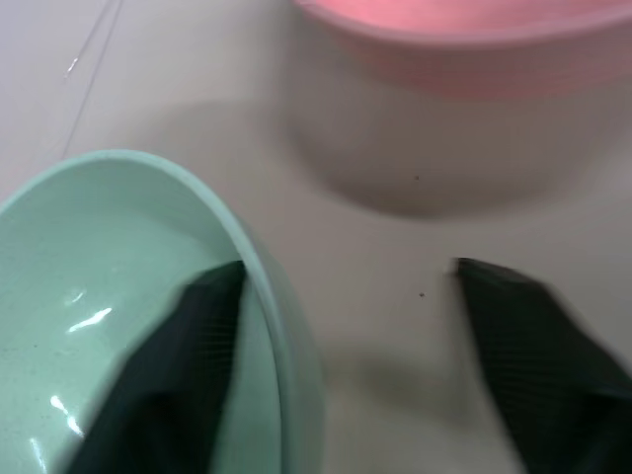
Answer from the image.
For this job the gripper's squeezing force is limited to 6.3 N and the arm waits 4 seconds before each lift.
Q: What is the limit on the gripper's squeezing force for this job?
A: The gripper's squeezing force is limited to 6.3 N.
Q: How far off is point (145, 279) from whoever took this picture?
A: 5.6 in
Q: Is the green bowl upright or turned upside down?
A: The green bowl is upright, with its open side facing up.
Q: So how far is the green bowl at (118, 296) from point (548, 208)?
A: 5.8 in
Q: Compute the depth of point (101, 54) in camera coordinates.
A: 9.1 in
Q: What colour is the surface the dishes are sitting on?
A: Pale greyish white
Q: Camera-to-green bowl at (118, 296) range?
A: 5.7 in
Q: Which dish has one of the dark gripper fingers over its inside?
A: The green bowl
